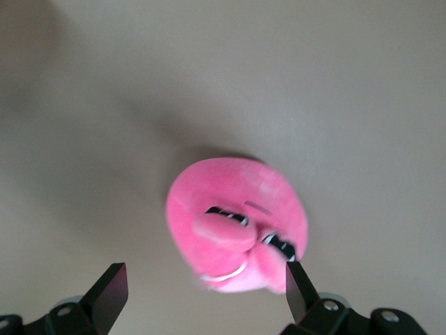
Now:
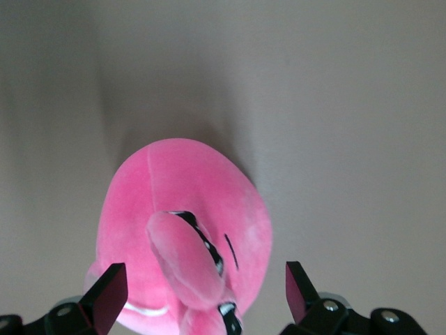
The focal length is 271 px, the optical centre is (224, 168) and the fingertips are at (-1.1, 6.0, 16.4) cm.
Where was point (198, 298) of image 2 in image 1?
[239, 243]
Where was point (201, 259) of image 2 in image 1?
[227, 224]
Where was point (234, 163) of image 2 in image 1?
[225, 156]
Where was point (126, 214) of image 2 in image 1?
[185, 234]
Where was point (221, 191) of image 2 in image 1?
[224, 181]
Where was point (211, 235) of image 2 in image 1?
[237, 208]
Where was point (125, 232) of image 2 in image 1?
[193, 243]
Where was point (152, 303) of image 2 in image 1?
[234, 267]
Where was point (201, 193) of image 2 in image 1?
[213, 191]
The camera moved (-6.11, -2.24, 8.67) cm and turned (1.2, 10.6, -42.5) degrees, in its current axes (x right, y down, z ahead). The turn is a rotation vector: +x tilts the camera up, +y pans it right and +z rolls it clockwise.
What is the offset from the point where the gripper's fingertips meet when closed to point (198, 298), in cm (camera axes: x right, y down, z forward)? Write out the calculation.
Same point in image 1: (239, 243)
Lens distortion: small
With the camera's turn undone = (239, 243) rotated by (-1.2, -10.6, 42.5) degrees = (134, 223)
Disparity in y = 223 - 298 = -75 px
Pixels from centre = 223 - 168 = 55 px
Depth = (focal length · move down - pixels from centre · move ahead) / disparity = (271 · (-2.24) - 55 · 8.67) / (-75) = (-607.04 - 476.85) / (-75) = -1083.89 / (-75) = 14.5 cm
Right of the camera = (x - centre x) · depth / focal length = (198 - 224) · 14.5 / 271 = -1.4 cm
Down from the camera = (y - centre y) · depth / focal length = (298 - 168) · 14.5 / 271 = 7.0 cm
Offset = (right, down, depth) - fingertips = (-1.4, 7.0, 14.5) - (-1.1, 6.0, 16.4) = (-0.3, 1.0, -1.9) cm
Between the fingers? yes
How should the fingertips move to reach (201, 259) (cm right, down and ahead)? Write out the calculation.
Same point in image 1: (227, 224)
Lens distortion: small
With the camera's turn undone = (227, 224) rotated by (-1.2, -10.6, 42.5) degrees = (139, 200)
Disparity in x = 139 - 201 = -62 px
Pixels from centre = 139 - 224 = -85 px
Depth = (focal length · move right - pixels from centre · move ahead) / disparity = (271 · (-6.11) - (-85) · 8.67) / (-62) = (-1655.81 - (-736.95)) / (-62) = -918.86 / (-62) = 14.8 cm
Right of the camera = (x - centre x) · depth / focal length = (201 - 224) · 14.8 / 271 = -1.3 cm
Down from the camera = (y - centre y) · depth / focal length = (259 - 168) · 14.8 / 271 = 5.0 cm
Offset = (right, down, depth) - fingertips = (-1.3, 5.0, 14.8) - (-1.1, 6.0, 16.4) = (-0.2, -1.0, -1.6) cm
Between the fingers? maybe
